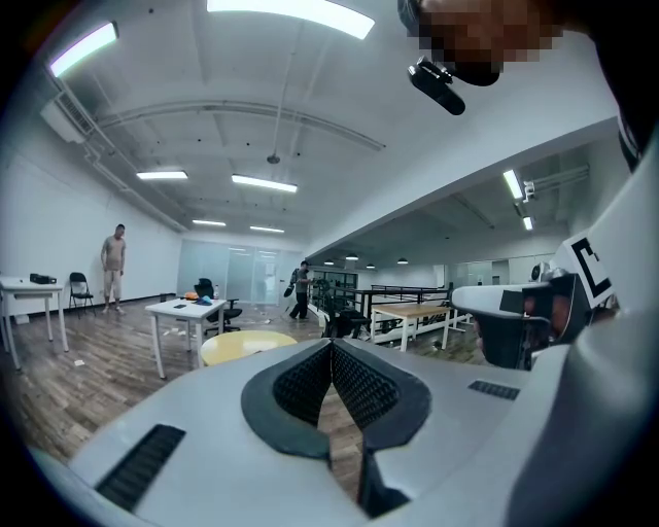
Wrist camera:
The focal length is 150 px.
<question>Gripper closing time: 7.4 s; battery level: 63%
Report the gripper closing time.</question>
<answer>7.4 s</answer>
<question>What is the depth value of the yellow table at (242, 346)?</question>
<answer>approx. 82 cm</answer>
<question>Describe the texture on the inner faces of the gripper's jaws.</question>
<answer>They have a dark, bumpy, grid-like texture.</answer>
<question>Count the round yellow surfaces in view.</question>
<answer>Just one.</answer>
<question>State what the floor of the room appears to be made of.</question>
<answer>It appears to be made of wood or wood-look planks.</answer>
<question>Please tell me whether the spot at (262, 337) or the spot at (204, 327) is farther from the camera.</question>
<answer>the spot at (204, 327)</answer>
<question>which one is more distant the spot at (330, 230) or the spot at (266, 155)</question>
<answer>the spot at (330, 230)</answer>
<question>Find the distance between the yellow table at (242, 346) and the spot at (266, 155).</question>
<answer>approx. 363 cm</answer>
